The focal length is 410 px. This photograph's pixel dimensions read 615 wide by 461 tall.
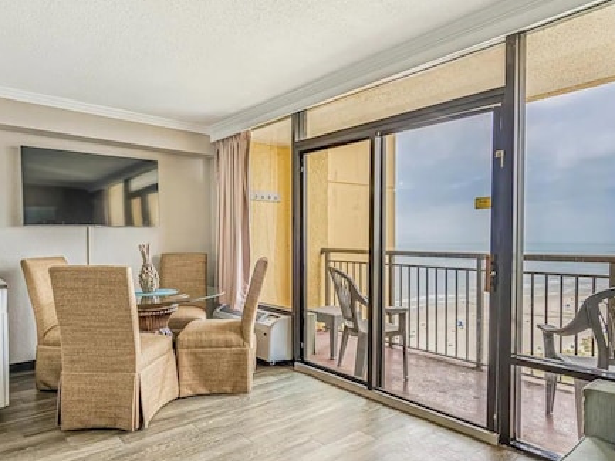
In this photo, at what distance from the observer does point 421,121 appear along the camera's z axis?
2919 millimetres

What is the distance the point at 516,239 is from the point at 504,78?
93 cm

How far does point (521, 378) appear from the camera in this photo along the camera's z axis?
2.46 meters

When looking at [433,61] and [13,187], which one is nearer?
[433,61]

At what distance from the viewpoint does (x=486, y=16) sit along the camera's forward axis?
2.45 m

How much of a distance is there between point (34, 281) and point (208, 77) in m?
2.17

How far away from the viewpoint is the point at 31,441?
7.81 ft

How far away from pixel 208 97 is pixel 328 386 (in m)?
2.79

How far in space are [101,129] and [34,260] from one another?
1.44 meters

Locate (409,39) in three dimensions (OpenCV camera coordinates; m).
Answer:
(0.66, -1.24, 2.77)

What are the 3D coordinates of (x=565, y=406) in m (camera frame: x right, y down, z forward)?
(1.63, 1.12, 2.64)

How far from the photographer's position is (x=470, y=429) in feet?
8.38

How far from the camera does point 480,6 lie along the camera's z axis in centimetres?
242

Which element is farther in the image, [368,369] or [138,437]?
[368,369]

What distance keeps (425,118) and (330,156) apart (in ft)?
4.14

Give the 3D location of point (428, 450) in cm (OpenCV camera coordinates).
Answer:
(70, 128, 237)

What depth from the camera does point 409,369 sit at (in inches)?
144

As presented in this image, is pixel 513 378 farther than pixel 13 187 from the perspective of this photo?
No

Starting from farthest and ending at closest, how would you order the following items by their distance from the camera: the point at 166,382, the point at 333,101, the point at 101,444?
the point at 333,101, the point at 166,382, the point at 101,444

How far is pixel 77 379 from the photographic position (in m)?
2.53

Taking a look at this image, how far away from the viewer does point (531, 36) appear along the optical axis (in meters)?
2.45

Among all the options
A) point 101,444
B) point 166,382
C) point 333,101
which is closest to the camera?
point 101,444

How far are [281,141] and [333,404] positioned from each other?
9.62 feet
